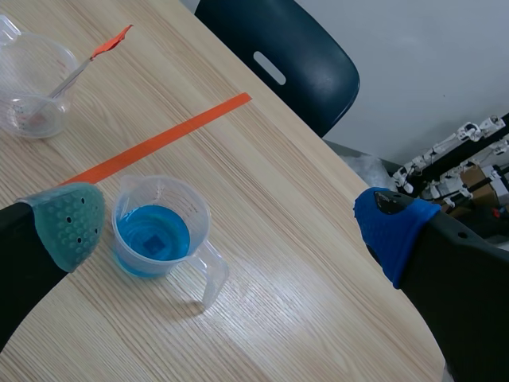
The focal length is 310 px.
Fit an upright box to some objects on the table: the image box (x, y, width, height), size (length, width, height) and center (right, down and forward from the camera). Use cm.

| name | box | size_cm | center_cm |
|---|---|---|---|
| clear plastic measuring cup | [112, 176, 116, 133] | [13.6, 8.6, 9.2] | [-9.1, 5.5, 34.1] |

